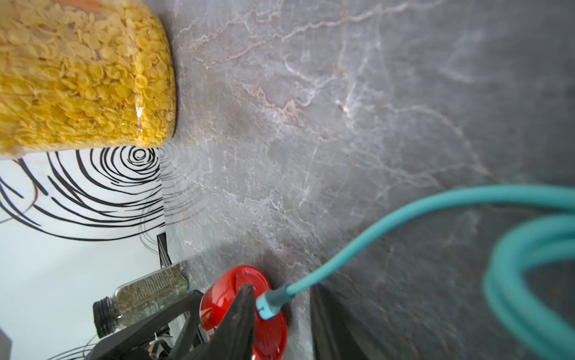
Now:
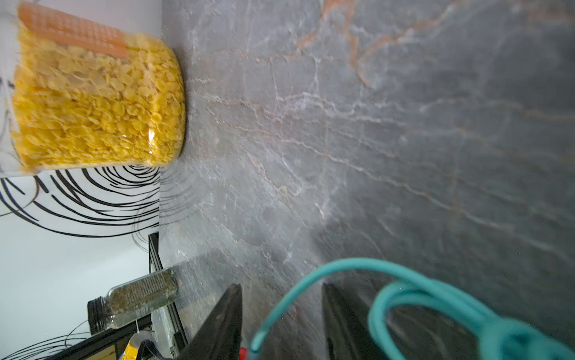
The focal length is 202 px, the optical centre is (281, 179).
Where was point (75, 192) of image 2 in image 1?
[76, 192]
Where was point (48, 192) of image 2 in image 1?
[48, 194]
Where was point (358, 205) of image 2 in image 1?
[403, 67]
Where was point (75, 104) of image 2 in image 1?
[44, 62]
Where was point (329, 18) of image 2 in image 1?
out of view
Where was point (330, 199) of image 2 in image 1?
[358, 82]
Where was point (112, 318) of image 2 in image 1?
[120, 318]
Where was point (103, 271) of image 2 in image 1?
[114, 276]
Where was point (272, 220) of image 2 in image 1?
[280, 156]
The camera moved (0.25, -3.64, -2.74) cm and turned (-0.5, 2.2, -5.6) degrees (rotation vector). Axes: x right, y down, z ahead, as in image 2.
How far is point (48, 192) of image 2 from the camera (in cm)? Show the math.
In image 1: (48, 194)
Lens distortion: small
Corrected for the turn = (48, 194) rotated by (0.5, -2.2, 5.6) degrees = (29, 169)
Disparity in y = 169 - 192 = -23 px
Pixels from centre = 169 - 179 = -10 px
Depth = (focal length * move down - pixels from centre * move ahead) / disparity = (202 * (-3.64) - (-10) * (-2.74)) / (-23) = (-735.28 - 27.4) / (-23) = -762.68 / (-23) = 33.2 cm
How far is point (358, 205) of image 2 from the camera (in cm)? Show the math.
In image 1: (403, 67)
Lens distortion: small, but non-square pixels can throw off triangulation
Estimated depth ~ 8.4 cm
